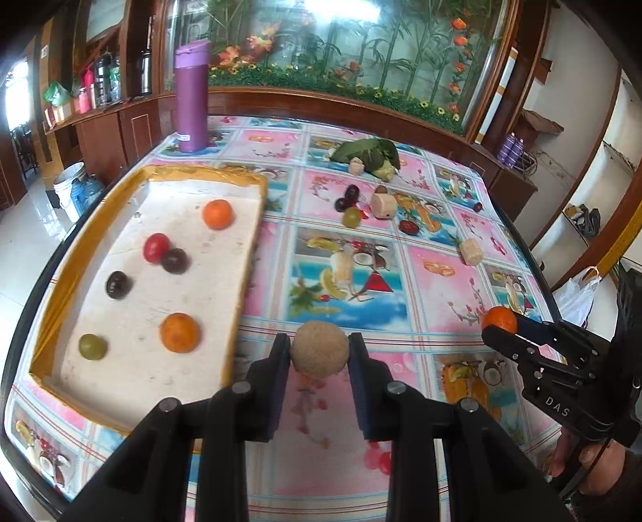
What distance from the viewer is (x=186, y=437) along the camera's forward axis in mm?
61

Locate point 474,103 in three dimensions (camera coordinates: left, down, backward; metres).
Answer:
(-0.904, -0.993, -0.934)

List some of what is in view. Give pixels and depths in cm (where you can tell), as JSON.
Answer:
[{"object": "leafy green vegetable", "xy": [367, 153], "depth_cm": 40.1}, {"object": "green grape", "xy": [92, 346]}, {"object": "yellow-rimmed white tray", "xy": [133, 181], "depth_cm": 23.3}, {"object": "purple flask", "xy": [191, 96], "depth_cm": 30.1}, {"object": "red fruit", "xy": [155, 247], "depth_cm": 20.6}, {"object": "white plastic bag", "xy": [578, 297]}]

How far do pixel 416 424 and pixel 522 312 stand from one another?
363 millimetres

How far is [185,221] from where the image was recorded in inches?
10.28

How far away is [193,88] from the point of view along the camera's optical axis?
28.9 centimetres

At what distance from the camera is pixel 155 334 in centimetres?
17.6

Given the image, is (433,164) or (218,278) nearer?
(218,278)

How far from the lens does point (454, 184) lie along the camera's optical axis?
1.573ft

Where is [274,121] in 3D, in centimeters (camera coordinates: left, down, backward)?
(9.8, -35.5, -47.9)

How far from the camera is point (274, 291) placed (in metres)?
0.230

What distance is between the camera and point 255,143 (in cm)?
42.8

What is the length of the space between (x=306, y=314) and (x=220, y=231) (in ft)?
0.452

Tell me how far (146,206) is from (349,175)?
32.7 centimetres

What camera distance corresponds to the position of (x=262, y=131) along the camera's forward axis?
1.484 feet

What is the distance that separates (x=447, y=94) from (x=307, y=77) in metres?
0.779

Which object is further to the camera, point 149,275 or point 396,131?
point 396,131

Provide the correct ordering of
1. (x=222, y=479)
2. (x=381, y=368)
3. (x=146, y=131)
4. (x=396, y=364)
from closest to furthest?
1. (x=222, y=479)
2. (x=381, y=368)
3. (x=396, y=364)
4. (x=146, y=131)
